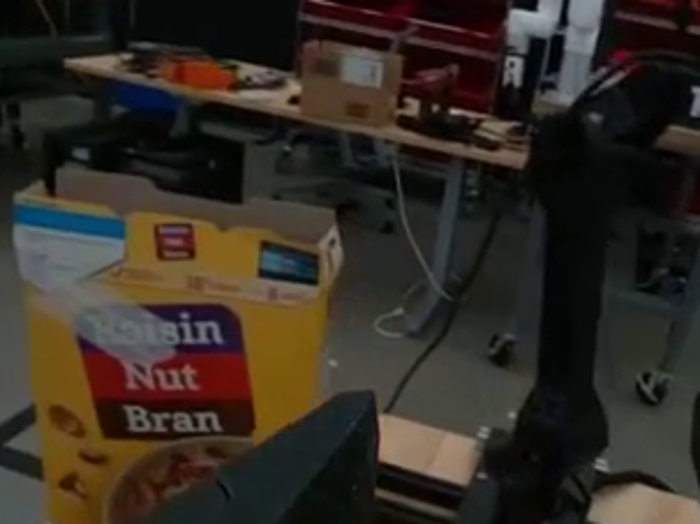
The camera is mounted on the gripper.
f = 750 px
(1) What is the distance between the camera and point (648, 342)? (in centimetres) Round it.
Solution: 309 centimetres
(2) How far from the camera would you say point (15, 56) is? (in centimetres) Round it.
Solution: 382 centimetres
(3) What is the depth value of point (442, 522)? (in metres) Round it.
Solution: 0.71 metres
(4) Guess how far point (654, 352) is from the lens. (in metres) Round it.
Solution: 3.02 metres
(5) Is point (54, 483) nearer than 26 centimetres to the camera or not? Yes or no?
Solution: no
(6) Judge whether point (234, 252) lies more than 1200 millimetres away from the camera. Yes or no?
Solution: no
